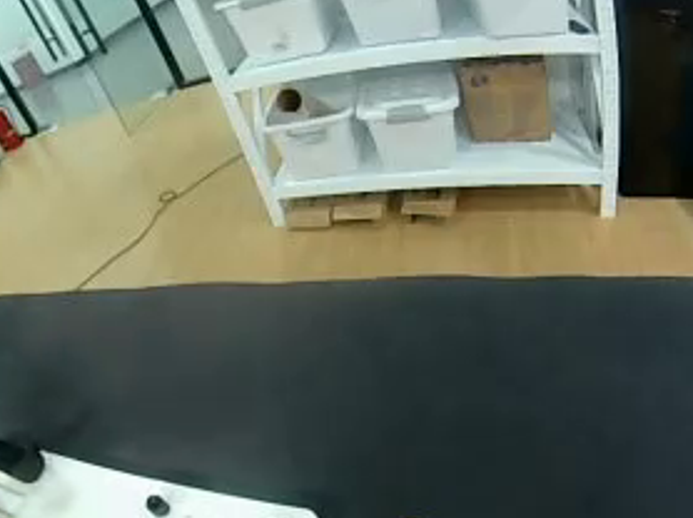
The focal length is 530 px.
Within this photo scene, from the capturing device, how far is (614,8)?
122.4 centimetres

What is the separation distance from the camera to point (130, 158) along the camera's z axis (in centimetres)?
274.2

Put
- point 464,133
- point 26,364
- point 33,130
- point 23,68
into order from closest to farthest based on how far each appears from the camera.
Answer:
1. point 26,364
2. point 464,133
3. point 23,68
4. point 33,130

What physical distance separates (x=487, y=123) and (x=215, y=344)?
144.4 cm

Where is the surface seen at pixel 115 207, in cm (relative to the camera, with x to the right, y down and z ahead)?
(-106.6, -26.7, 231.7)

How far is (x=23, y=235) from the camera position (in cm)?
239.9

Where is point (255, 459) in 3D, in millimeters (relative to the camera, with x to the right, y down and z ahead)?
(-54, 124, 306)

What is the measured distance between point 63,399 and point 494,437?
0.335m

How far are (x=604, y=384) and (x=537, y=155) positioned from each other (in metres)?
1.421

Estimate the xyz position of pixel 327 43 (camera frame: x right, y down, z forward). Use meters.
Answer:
(-0.027, -0.629, 1.451)

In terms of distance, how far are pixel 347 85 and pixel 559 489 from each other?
153.7 centimetres

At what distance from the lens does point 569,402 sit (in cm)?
29.3

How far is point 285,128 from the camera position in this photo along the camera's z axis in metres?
1.591

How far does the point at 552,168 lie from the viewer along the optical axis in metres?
1.525

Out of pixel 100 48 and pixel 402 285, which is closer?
pixel 402 285

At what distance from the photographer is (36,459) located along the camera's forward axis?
0.301 m

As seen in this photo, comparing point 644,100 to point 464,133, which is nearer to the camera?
point 644,100

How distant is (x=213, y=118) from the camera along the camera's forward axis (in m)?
2.847

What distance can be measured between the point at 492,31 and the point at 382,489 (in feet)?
4.198

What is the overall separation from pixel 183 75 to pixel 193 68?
97 millimetres

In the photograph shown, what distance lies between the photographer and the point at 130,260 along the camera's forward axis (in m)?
1.936

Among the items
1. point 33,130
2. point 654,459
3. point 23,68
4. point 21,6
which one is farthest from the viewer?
point 33,130

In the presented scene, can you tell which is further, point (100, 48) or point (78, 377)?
point (100, 48)
